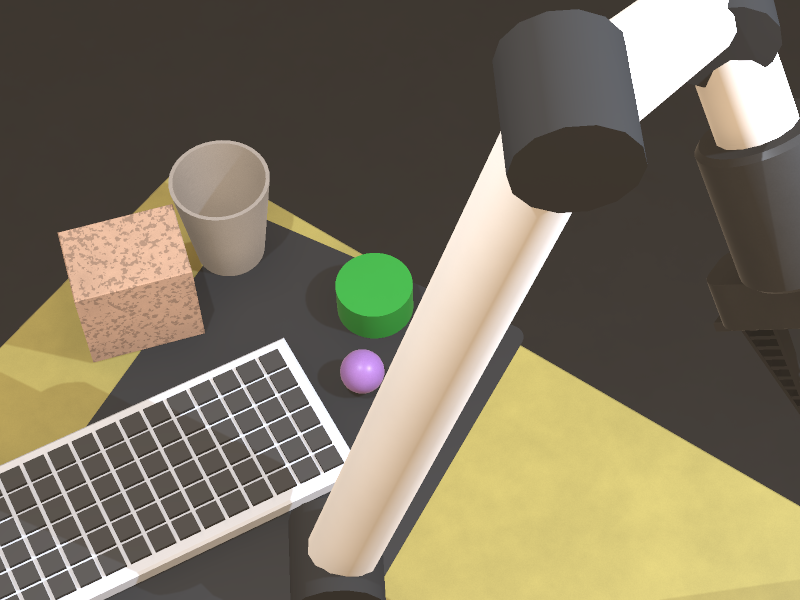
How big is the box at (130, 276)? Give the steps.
True size ≈ 10.4 cm
Edges: (116, 218), (148, 347)
Size in the image = √((148 − 116)² + (347 − 218)²) = 133 px
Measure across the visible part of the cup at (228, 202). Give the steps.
True size ≈ 10.5 cm
Edges: (202, 144), (256, 264)
Size in the image = √((256 − 202)² + (264 − 144)²) = 132 px
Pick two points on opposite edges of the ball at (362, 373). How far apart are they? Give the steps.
True size ≈ 3.3 cm
Edges: (362, 349), (362, 393)
Size in the image = 393 − 349 = 44 px
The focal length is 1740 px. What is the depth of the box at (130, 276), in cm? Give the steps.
Depth = focal length × true size ÷ size in the image = 1740 × 10.4 ÷ 133 = 136.1 cm
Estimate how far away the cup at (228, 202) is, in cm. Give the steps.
Depth = focal length × true size ÷ size in the image = 1740 × 10.5 ÷ 132 = 138.4 cm
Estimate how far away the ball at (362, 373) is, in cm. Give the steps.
Depth = focal length × true size ÷ size in the image = 1740 × 3.3 ÷ 44 = 130.5 cm
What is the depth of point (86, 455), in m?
1.271
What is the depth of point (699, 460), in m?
1.277
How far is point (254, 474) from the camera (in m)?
1.258
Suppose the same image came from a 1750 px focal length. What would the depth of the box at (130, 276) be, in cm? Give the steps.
Depth = focal length × true size ÷ size in the image = 1750 × 10.4 ÷ 133 = 136.8 cm
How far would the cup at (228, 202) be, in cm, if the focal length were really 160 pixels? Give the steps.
Depth = focal length × true size ÷ size in the image = 160 × 10.5 ÷ 132 = 12.7 cm
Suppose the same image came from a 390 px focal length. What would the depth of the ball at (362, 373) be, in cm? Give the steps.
Depth = focal length × true size ÷ size in the image = 390 × 3.3 ÷ 44 = 29.2 cm
